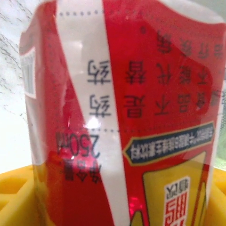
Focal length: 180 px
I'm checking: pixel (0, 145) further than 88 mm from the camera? yes
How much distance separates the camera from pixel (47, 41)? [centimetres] 4.9 cm.
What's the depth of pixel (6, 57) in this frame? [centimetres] Approximately 19.2 cm.
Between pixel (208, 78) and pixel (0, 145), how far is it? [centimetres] Roughly 20.1 cm in a straight line.
